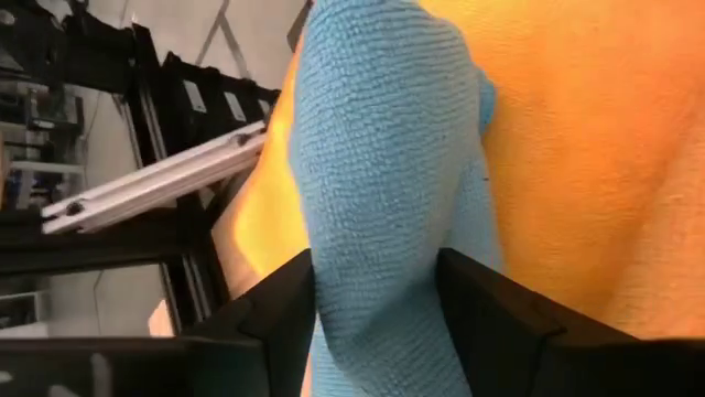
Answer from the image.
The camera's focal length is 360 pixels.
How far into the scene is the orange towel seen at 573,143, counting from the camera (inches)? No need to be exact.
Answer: 4 inches
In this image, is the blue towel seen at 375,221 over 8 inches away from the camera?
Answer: no
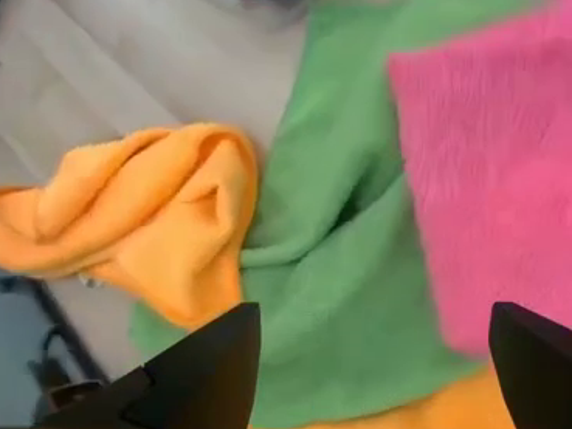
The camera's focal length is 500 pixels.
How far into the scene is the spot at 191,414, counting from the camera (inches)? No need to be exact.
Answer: 3 inches
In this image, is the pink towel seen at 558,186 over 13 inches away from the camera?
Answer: no
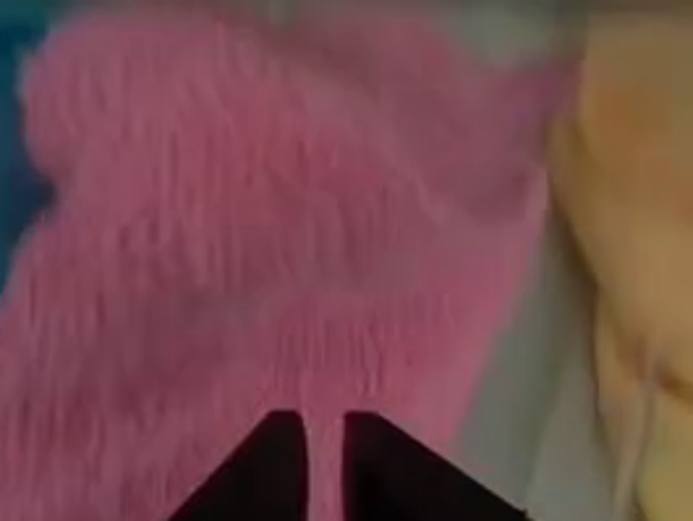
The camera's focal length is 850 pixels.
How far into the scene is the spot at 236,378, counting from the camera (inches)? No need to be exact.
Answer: 6 inches
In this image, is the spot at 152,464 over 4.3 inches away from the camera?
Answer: yes
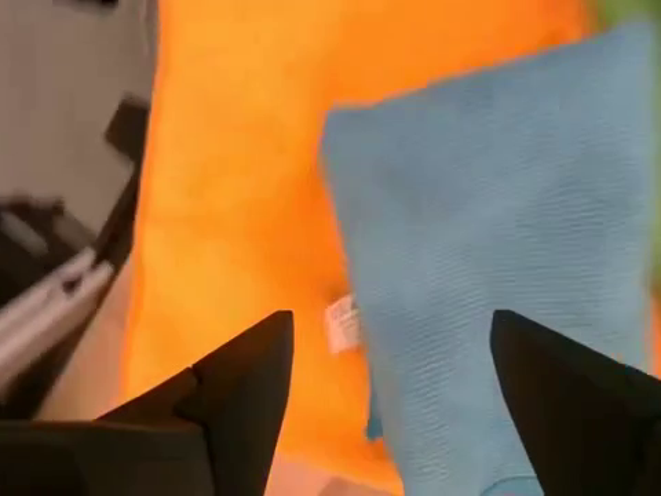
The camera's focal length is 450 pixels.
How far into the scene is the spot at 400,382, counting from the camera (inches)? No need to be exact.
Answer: 6 inches
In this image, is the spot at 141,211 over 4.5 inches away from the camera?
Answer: yes
